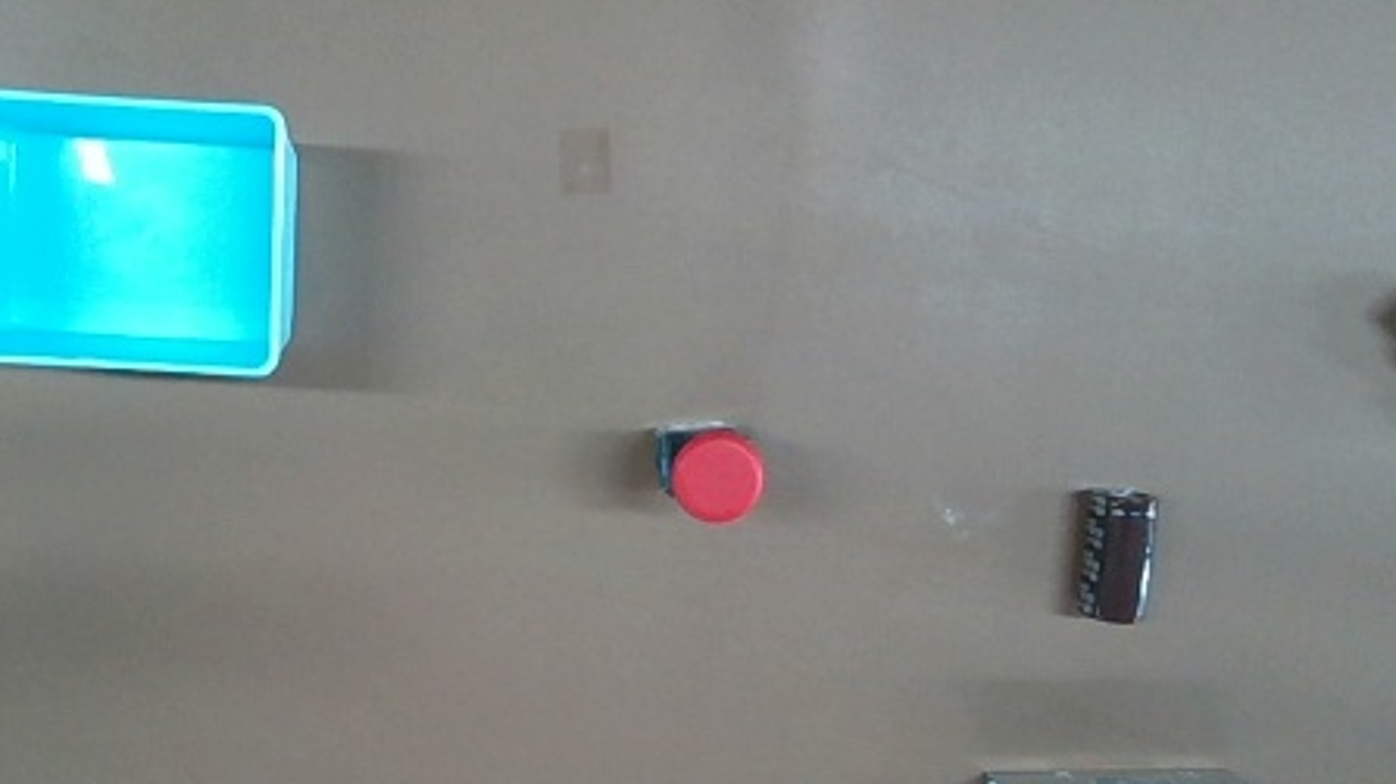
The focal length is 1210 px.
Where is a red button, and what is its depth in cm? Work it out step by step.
Pixel: (716, 476)
Edge pixels: (716, 432), (716, 523)
Apparent size = 523 - 432 = 91 px
Physical size ≈ 3.8 cm
Depth = focal length · physical size / apparent size = 1210 · 3.8 / 91 = 50.5 cm
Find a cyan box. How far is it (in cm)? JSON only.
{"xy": [101, 342], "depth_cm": 53.9}
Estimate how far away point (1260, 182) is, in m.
0.573
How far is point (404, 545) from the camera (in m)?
0.578
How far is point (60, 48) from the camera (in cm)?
54.1
